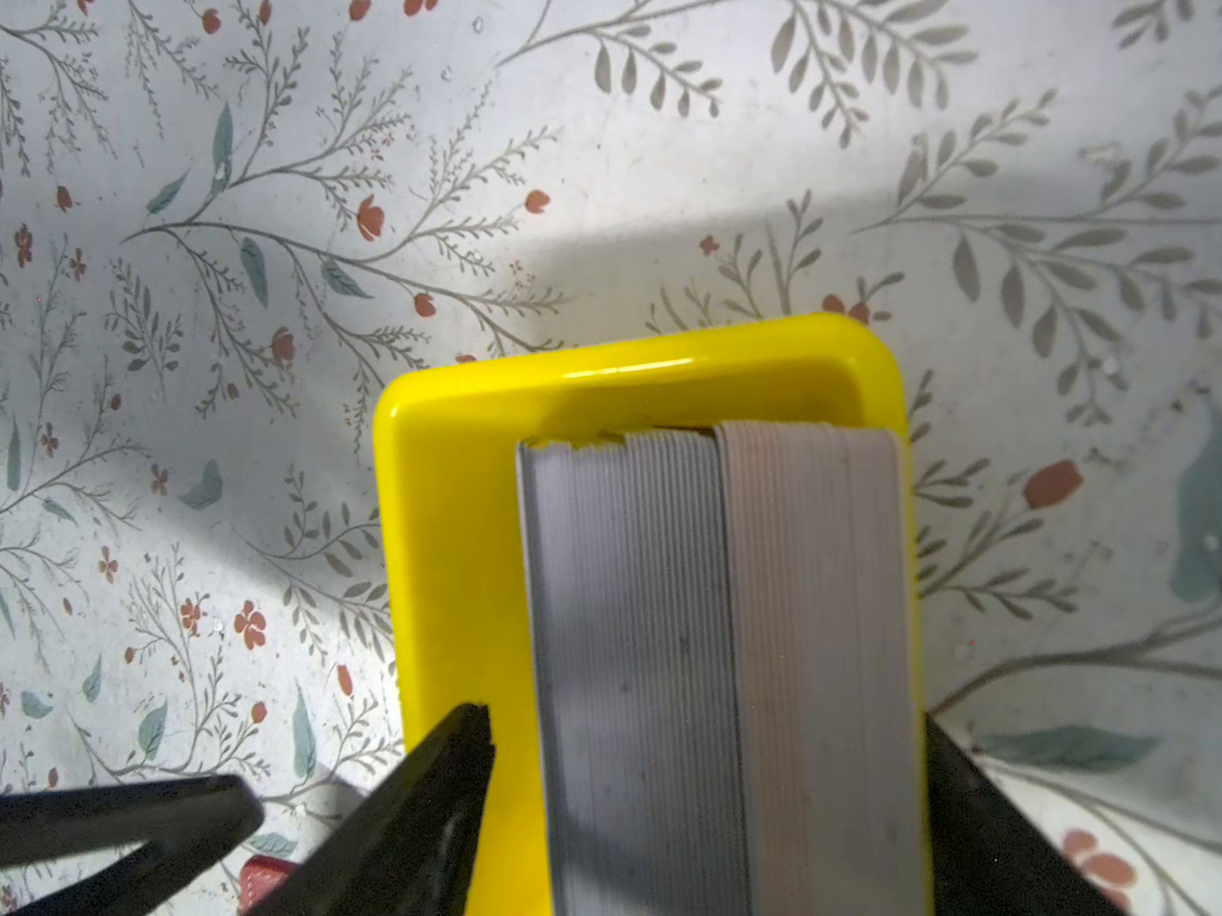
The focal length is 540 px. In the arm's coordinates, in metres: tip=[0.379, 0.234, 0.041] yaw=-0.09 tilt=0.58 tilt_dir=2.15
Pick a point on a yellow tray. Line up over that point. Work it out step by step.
Yellow tray: at (445, 617)
Spot straight below the gripper: (682, 735)
Gap right in the image ~ -0.050 m
Gap up in the image ~ 0.014 m
Image right, in the arm's axes = (cos(yaw), sin(yaw)) = (cos(-0.09), sin(-0.09)) = (0.996, -0.090)
Image up, in the arm's axes = (-sin(yaw), cos(yaw)) = (0.090, 0.996)
Move = gap right * image right + gap up * image up = -0.050 * (0.996, -0.090) + 0.014 * (0.090, 0.996) = (-0.049, 0.018) m
Target = tip + move = (0.379, 0.234) + (-0.049, 0.018) = (0.330, 0.252) m
Distance to move = sqrt((-0.049)**2 + 0.018**2) = 0.052 m
Lined up before moving (within 0.02 m)? 0.052 >= 0.02, so no
